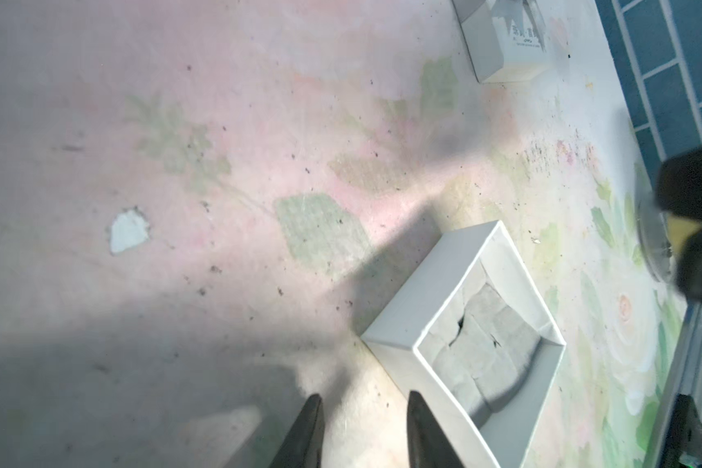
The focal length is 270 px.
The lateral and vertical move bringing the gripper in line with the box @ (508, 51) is 90 mm right and 109 mm up.
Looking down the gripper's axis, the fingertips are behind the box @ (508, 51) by 141 mm.
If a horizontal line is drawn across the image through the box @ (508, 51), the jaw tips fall below it.
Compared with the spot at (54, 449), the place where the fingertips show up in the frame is higher.
